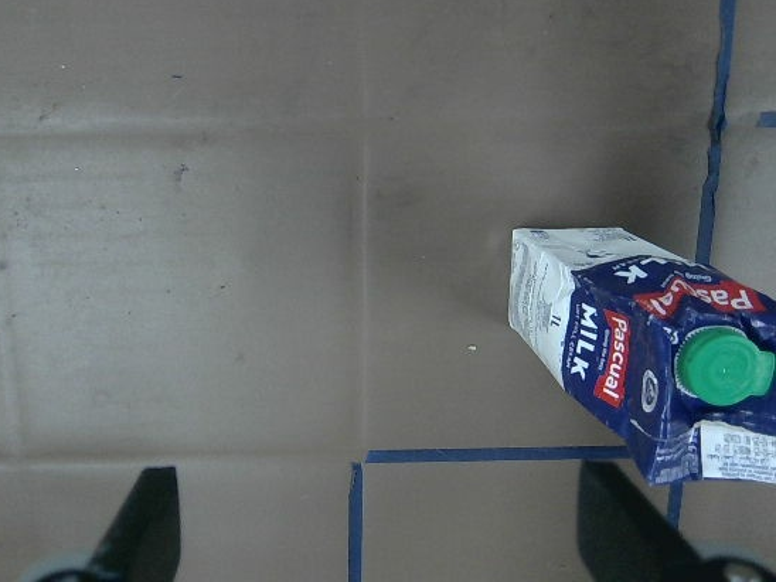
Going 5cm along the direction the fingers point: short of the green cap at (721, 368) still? yes
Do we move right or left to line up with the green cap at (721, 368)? right
